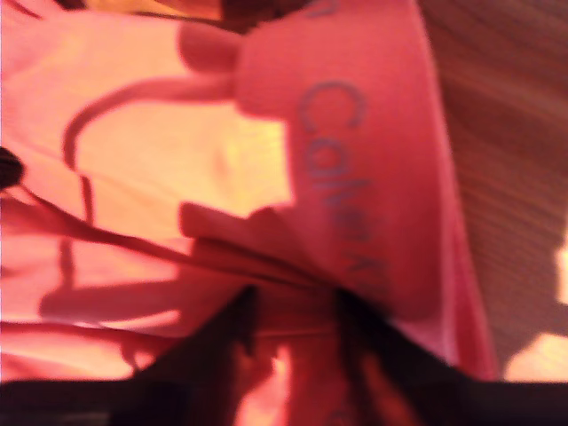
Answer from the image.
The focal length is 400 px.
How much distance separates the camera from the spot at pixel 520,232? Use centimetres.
Looks like 11.3cm.
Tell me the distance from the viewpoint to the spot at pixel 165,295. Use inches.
Around 6.0in.
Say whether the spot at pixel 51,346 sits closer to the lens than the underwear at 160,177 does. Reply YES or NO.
NO
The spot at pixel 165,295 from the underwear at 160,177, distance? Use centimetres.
My estimate is 4.5cm.
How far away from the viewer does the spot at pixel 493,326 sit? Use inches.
Its depth is about 4.8in.
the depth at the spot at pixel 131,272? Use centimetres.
Roughly 15.7cm.
